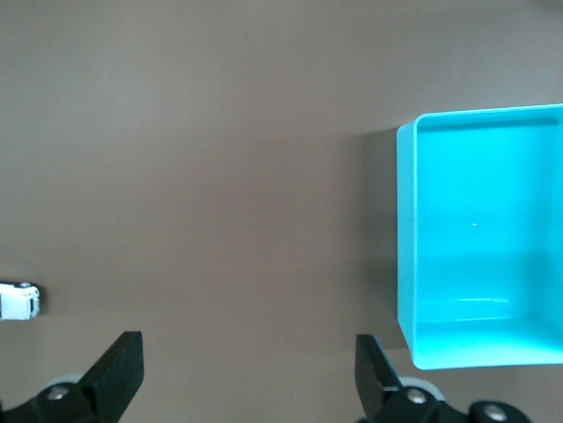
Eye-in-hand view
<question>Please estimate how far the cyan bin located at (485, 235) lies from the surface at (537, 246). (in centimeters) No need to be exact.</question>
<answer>Measured in 3D, the distance from the cyan bin located at (485, 235) to the surface at (537, 246) is 8 cm.</answer>
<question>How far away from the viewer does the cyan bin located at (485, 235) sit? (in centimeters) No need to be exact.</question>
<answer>The distance between the camera and the cyan bin located at (485, 235) comes out to 54 cm.</answer>
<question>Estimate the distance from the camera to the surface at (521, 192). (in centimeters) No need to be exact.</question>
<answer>The surface at (521, 192) lies at roughly 53 cm from the camera.</answer>
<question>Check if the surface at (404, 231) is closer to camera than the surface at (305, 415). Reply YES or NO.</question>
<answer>YES.</answer>
